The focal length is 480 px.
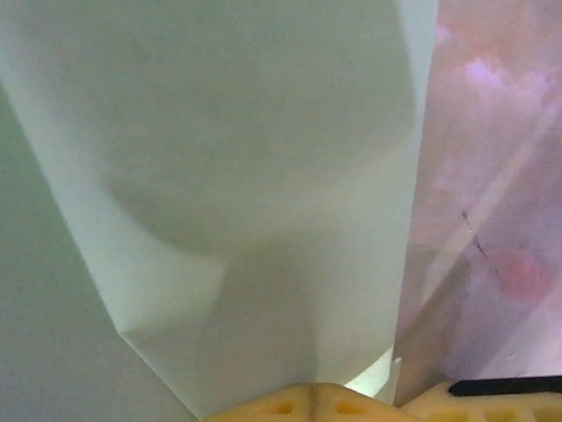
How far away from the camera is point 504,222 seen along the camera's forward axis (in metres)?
0.121

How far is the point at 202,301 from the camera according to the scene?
0.230 ft

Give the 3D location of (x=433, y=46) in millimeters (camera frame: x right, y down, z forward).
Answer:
(27, -29, 83)

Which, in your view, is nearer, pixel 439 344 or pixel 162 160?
pixel 162 160

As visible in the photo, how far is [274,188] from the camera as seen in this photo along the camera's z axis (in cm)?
7.2

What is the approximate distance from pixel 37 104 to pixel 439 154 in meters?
0.072

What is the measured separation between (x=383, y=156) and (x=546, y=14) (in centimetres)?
5.5

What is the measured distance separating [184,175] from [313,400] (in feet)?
0.147

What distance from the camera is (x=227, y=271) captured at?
2.80 inches

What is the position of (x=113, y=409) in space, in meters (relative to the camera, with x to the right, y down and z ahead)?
(-0.023, 0.028, 0.067)

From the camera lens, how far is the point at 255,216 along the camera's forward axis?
0.233 feet

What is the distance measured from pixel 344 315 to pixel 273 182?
35 millimetres

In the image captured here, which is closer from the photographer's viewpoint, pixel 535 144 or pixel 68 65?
pixel 68 65

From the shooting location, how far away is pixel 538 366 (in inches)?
7.05

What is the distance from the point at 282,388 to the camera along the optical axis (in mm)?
86

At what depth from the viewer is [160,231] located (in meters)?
0.062

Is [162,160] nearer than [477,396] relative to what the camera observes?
Yes

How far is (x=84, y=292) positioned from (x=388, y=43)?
0.188 ft

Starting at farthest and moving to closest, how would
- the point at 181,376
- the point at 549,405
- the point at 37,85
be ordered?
the point at 549,405, the point at 181,376, the point at 37,85

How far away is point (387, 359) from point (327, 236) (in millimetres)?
42

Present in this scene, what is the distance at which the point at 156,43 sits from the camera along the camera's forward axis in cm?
5.5

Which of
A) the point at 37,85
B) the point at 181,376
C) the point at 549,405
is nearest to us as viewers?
the point at 37,85

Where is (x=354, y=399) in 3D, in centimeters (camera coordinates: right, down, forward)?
(1.3, 3.2, 8.0)
